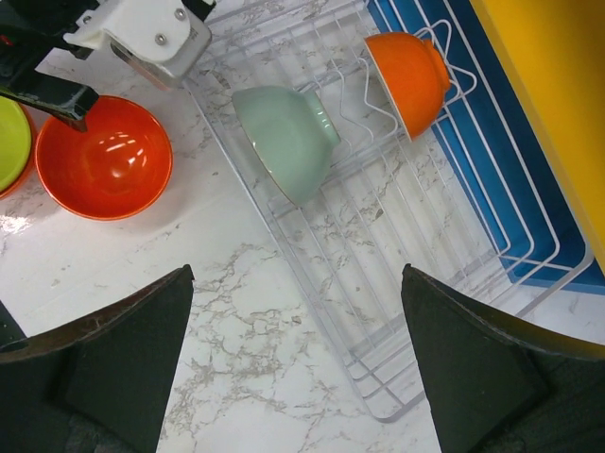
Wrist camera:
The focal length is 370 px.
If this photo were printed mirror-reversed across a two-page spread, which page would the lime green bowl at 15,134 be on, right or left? right
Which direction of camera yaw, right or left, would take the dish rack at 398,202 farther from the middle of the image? left
